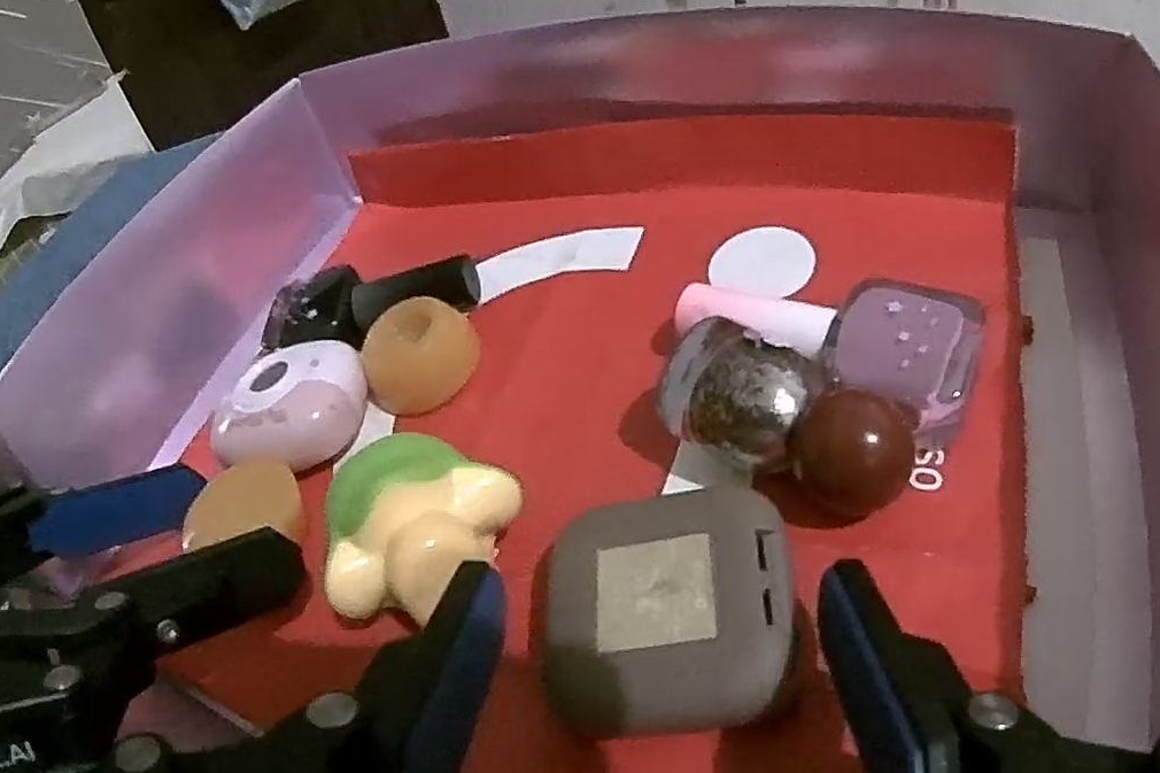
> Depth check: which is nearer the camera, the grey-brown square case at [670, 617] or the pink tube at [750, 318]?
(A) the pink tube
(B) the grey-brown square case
B
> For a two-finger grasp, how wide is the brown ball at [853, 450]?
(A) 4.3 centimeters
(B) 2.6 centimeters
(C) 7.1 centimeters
B
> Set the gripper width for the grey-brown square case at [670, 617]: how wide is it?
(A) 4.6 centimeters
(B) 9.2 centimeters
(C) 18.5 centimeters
A
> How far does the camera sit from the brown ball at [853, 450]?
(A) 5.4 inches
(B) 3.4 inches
A
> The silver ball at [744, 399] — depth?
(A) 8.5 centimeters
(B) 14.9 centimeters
B
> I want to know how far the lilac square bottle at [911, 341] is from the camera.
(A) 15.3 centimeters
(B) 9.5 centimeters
A
